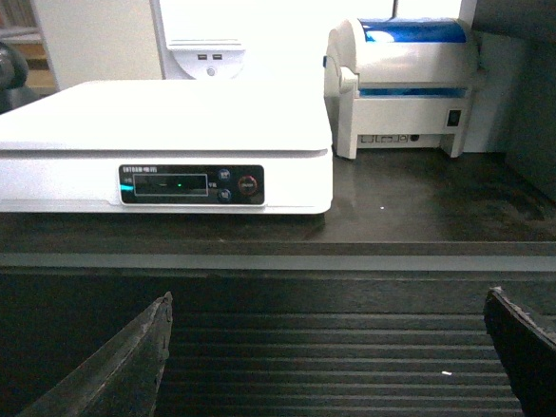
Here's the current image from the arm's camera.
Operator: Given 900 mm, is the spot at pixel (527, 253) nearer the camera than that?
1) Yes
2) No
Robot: 1
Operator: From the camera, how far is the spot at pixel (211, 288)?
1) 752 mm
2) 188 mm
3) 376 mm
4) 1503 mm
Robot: 3
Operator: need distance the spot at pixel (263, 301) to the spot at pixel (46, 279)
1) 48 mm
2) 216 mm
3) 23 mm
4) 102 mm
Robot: 2
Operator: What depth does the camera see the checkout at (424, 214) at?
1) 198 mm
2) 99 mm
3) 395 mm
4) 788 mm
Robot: 3
